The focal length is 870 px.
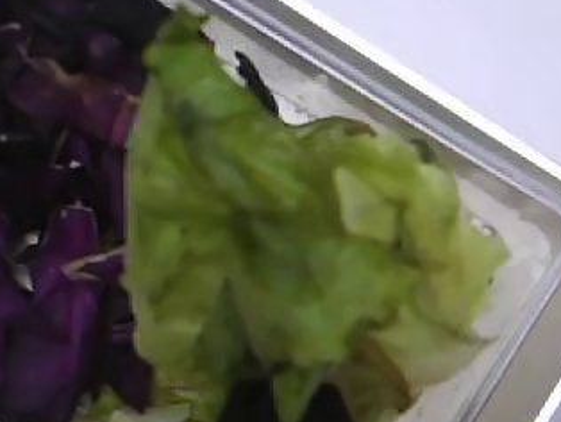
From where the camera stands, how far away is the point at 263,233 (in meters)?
0.110

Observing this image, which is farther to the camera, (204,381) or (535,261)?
(535,261)

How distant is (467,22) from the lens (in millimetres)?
263

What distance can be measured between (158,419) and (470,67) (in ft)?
0.451

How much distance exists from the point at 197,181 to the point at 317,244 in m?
0.018

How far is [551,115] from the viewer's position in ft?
0.858

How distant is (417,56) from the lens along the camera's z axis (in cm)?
26.3

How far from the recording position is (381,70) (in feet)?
0.813

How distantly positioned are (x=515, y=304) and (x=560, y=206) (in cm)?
3.2

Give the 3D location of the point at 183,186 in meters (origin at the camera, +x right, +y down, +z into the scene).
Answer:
(-0.013, -0.003, 0.114)

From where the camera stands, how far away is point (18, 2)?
24.5 centimetres

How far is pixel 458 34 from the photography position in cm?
26.3

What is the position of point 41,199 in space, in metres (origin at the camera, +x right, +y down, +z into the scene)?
(-0.064, -0.003, 0.235)

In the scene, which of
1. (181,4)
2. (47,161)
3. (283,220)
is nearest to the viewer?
(283,220)

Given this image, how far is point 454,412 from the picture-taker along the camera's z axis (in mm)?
256

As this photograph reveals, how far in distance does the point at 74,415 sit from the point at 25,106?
8.6 centimetres

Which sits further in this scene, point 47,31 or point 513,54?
point 513,54

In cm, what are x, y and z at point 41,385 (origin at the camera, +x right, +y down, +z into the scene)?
(-6.5, 4.7, 23.8)

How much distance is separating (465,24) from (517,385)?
0.109 m

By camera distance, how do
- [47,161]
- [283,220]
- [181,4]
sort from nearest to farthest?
[283,220] < [47,161] < [181,4]

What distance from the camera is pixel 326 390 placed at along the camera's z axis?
11.3cm

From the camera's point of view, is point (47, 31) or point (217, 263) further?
point (47, 31)

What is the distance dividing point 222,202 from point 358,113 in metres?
0.152
